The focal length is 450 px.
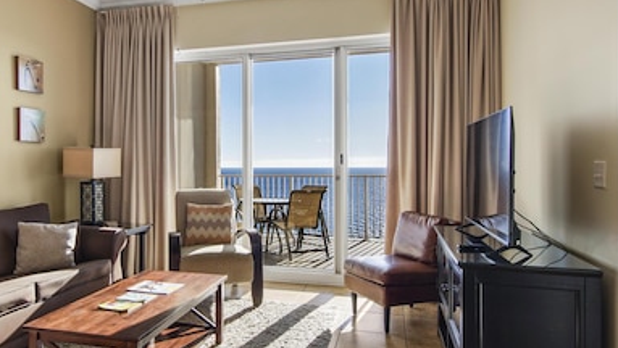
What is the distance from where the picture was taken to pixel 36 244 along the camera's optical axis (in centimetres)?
308

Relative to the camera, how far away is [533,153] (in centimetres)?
310

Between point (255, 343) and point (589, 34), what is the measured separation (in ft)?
8.23

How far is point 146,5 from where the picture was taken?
14.6ft

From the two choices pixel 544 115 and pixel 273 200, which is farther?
pixel 273 200

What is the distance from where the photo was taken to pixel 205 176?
4.79 meters

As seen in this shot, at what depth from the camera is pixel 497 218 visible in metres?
2.50

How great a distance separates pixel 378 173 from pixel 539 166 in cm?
206

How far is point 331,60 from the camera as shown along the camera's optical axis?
448cm

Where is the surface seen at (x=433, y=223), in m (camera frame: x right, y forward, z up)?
(0.87, 3.41, -0.35)

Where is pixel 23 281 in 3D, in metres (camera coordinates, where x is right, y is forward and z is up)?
(-1.82, 2.71, -0.68)

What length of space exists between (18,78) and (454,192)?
3786mm

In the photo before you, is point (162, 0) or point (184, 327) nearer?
point (184, 327)

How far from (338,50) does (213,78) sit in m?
1.34

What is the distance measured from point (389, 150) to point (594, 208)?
2.01m

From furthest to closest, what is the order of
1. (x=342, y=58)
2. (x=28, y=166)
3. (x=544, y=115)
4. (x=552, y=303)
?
1. (x=342, y=58)
2. (x=28, y=166)
3. (x=544, y=115)
4. (x=552, y=303)

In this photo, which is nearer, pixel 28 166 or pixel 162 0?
pixel 28 166

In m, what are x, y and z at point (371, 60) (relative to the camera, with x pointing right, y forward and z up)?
(0.58, 4.41, 1.10)

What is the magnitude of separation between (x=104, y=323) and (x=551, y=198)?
2507 mm

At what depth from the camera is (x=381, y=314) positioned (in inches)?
142

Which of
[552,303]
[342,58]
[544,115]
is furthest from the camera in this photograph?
[342,58]

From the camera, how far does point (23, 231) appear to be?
10.2 feet

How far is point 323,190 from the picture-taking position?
15.2ft
